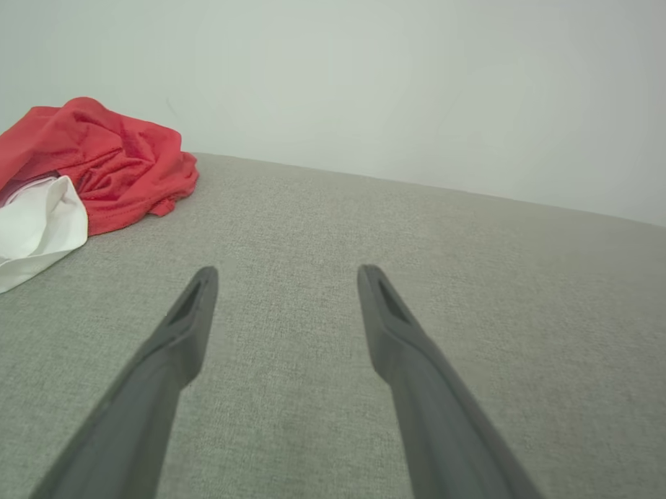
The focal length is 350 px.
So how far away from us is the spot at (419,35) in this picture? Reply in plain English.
Around 0.559 m.

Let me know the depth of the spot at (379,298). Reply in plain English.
0.094 m, roughly.

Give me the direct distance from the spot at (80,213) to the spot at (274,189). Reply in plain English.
I'd say 0.195 m.

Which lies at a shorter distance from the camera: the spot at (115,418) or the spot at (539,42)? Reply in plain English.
The spot at (115,418) is the nearer one.

